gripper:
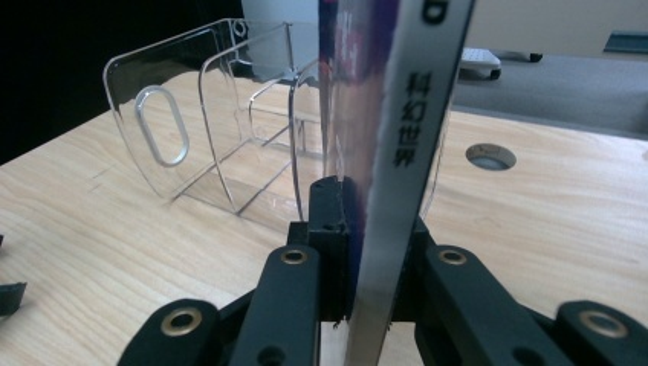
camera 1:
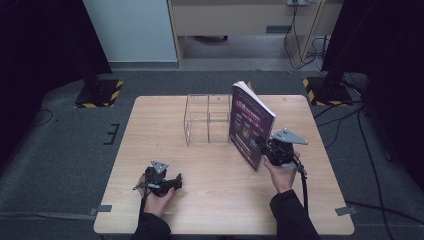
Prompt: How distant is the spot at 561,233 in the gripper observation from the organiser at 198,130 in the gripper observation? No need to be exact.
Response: approx. 35 centimetres

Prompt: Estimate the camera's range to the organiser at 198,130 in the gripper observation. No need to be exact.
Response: approx. 35 centimetres

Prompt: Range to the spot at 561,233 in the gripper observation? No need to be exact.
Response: approx. 27 centimetres

